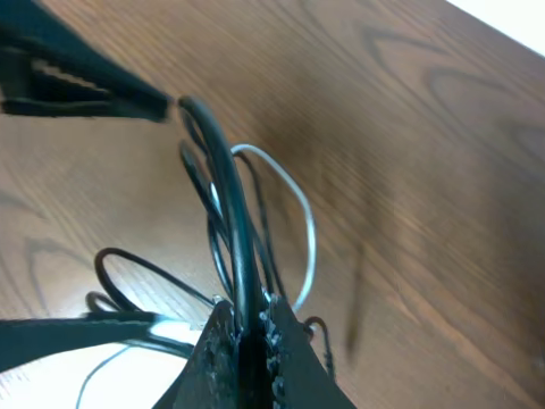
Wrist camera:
Tell me how far into the scene pixel x=383, y=223 sits, measured from the camera.
Answer: around 412 mm
Tell me how far into the scene pixel x=292, y=253 sits, measured from the camera.
Answer: around 403 mm
Pixel x=162, y=134 — depth?
Answer: around 435 mm
Give me the depth of pixel x=174, y=353.
Answer: around 378 mm
Length of the straight line joining pixel x=162, y=134 and pixel x=383, y=223?
Answer: around 274 mm
